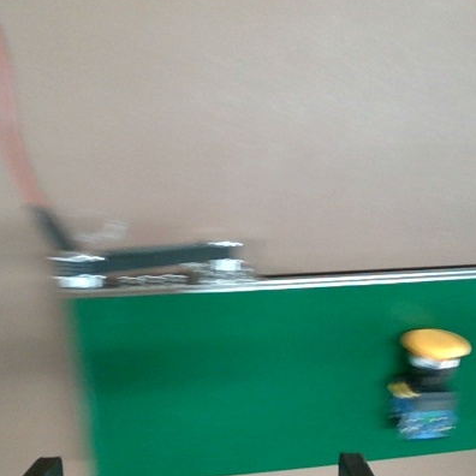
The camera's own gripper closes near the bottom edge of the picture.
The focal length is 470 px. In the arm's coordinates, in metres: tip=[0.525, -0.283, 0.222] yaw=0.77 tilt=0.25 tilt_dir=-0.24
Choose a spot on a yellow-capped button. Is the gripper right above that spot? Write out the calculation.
Yellow-capped button: at (430, 344)
Going straight down, the gripper lands at: (186, 311)
Gap right in the image ≈ 0.177 m
Gap up in the image ≈ -0.032 m
Image right, in the arm's axes = (cos(yaw), sin(yaw)) = (cos(0.77), sin(0.77)) = (0.718, 0.696)
Image up, in the arm's axes = (-sin(yaw), cos(yaw)) = (-0.696, 0.718)
Move = gap right × image right + gap up × image up = 0.177 × (0.718, 0.696) + (-0.032) × (-0.696, 0.718) = (0.149, 0.100) m
Target = tip + move = (0.525, -0.283) + (0.149, 0.100) = (0.674, -0.183) m
Length of the move = √(0.149² + 0.100²) = 0.179 m
Lined up (within 0.02 m)? 0.179 ≥ 0.02, so no
